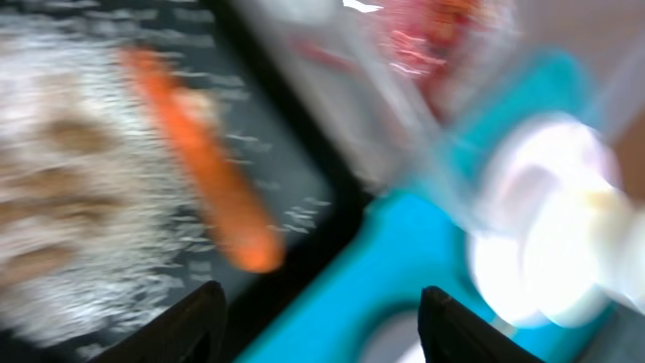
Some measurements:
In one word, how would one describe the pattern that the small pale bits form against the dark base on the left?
Speckled

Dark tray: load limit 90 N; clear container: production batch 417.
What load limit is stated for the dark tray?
90 N

what is distance of the carrot seen at (x=202, y=187) to the camera
(in cm) No need to be exact. Answer in a sentence.
Measured from the camera, the carrot seen at (x=202, y=187) is 18 cm away.

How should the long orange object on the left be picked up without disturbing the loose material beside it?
Grip it gently and lift straight up.

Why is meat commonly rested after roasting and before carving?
To help it retain its juices.

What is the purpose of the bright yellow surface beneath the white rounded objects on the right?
The surface is blue, not yellow.

Not the pixel distance, the real one: how far is the spot at pixel (x=564, y=298) from the spot at pixel (x=75, y=331)? (in cm) No need to be exact. Answer in a sentence.
Measured point to point, the spot at pixel (x=564, y=298) and the spot at pixel (x=75, y=331) are 34 cm apart.

Find the distance between the spot at pixel (x=395, y=42) and the carrot seen at (x=202, y=187). (in cm) No need to be exact. Answer in a sentence.
The straight-line distance between the spot at pixel (x=395, y=42) and the carrot seen at (x=202, y=187) is 14 cm.

